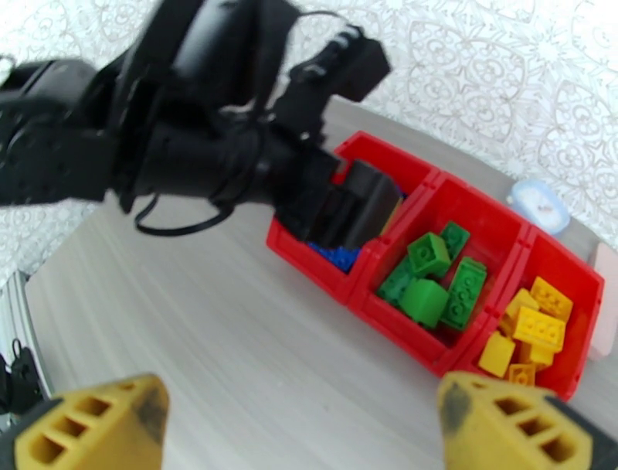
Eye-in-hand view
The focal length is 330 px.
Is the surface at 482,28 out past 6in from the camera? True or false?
True.
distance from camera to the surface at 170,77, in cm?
About 11.8cm.
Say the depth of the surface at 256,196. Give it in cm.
About 19.5cm.
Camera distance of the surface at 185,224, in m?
About 0.444m.
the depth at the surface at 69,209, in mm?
About 521mm.
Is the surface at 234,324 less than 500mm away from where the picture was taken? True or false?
True.
